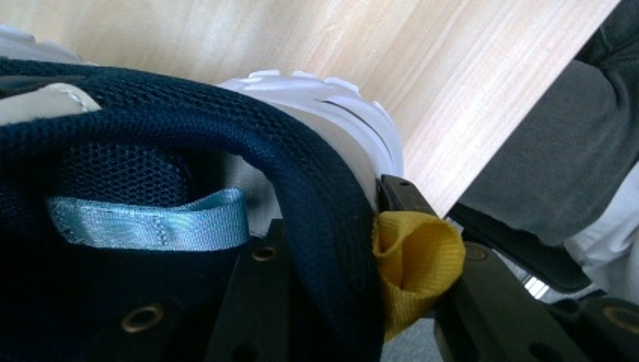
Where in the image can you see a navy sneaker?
(187, 181)

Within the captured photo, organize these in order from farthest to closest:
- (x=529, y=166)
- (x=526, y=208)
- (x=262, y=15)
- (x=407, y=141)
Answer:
(x=526, y=208)
(x=529, y=166)
(x=407, y=141)
(x=262, y=15)

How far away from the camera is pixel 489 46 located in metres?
0.21

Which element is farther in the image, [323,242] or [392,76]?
[392,76]

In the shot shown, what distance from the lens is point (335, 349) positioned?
0.07m

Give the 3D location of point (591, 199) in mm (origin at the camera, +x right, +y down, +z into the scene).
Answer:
(269, 18, 321)

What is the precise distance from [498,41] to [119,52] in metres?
0.24

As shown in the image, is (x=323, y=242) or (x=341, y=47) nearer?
(x=323, y=242)

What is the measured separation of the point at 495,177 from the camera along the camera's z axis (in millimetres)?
334

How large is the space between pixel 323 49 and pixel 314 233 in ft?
0.55

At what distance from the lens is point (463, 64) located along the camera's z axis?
21.5 centimetres

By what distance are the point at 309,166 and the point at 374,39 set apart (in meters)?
0.16

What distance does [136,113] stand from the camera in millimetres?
71

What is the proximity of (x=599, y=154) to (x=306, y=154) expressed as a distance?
35.7 centimetres

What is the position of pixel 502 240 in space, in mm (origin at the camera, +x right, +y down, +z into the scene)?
(223, 72, 398)

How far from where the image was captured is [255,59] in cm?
20.6

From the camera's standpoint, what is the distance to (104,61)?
0.655 ft

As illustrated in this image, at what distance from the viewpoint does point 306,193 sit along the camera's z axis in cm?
7.2
